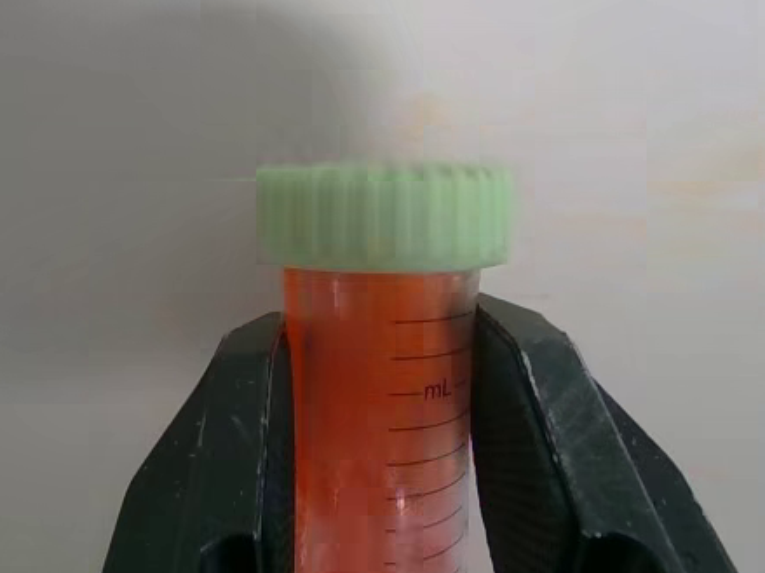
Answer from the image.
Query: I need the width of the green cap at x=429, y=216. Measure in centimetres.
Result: Probably around 1.2 centimetres.
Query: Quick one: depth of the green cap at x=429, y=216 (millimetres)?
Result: Roughly 79 millimetres.
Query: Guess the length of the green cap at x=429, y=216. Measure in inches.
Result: Maybe 1.2 inches.
